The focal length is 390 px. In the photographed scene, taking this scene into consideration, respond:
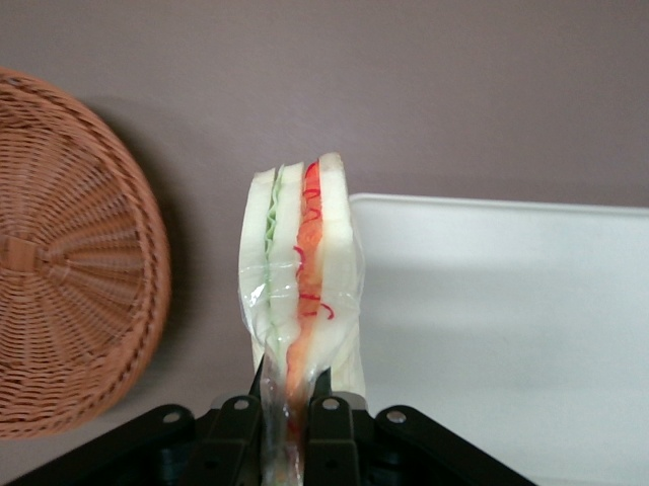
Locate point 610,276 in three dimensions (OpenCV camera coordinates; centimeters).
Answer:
(24.1, 2.4, 33.1)

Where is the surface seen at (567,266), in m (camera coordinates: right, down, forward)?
(0.204, 0.016, 0.332)

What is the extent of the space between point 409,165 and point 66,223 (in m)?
0.295

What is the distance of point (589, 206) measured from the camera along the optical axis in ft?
1.071

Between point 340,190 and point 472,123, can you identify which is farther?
point 472,123

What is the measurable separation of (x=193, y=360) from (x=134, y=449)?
28.1 cm

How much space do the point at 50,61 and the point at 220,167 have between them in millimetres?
171

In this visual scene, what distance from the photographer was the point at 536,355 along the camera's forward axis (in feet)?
1.123

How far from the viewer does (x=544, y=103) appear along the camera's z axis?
0.319 m

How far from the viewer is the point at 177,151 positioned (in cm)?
33.8

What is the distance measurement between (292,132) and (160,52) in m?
0.130

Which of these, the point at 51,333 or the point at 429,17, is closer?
the point at 429,17

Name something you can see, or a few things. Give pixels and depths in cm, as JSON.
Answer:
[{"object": "sandwich", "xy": [300, 265], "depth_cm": 15.3}]

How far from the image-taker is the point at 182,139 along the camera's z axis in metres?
0.337

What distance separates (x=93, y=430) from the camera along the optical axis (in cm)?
37.3

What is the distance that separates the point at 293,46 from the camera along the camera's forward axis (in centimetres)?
32.4

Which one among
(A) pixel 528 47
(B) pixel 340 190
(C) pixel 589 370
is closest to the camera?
(B) pixel 340 190

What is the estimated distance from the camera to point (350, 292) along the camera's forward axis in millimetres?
148
